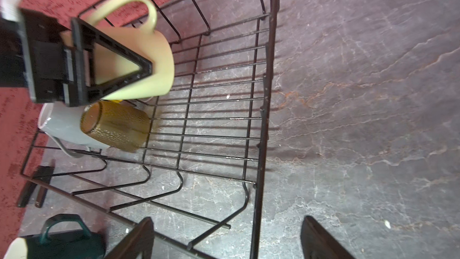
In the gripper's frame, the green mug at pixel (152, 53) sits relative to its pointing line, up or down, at 6.5 centimetres up.
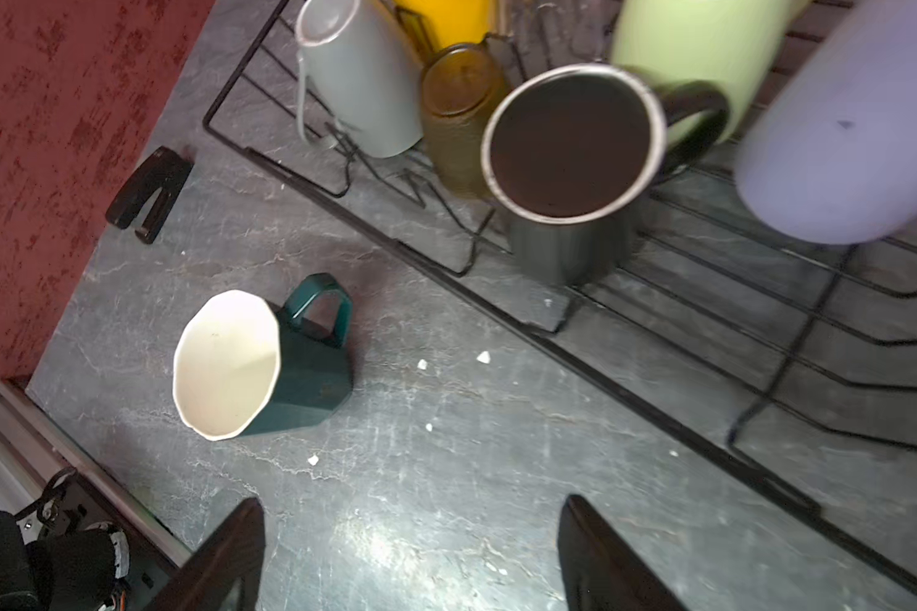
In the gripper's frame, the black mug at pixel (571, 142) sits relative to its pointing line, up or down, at 5.8 centimetres up.
